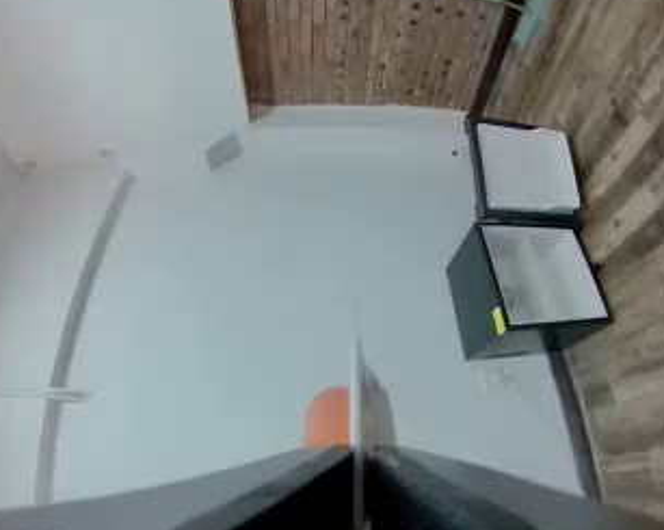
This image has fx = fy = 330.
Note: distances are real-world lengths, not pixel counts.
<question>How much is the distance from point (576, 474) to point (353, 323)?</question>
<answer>Around 1062mm.</answer>
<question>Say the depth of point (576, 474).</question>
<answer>Close to 891mm.</answer>
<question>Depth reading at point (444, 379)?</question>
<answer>Close to 1125mm.</answer>
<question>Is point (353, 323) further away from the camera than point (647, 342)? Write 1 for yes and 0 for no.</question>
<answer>1</answer>
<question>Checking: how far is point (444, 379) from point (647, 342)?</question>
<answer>About 717mm, straight-line.</answer>
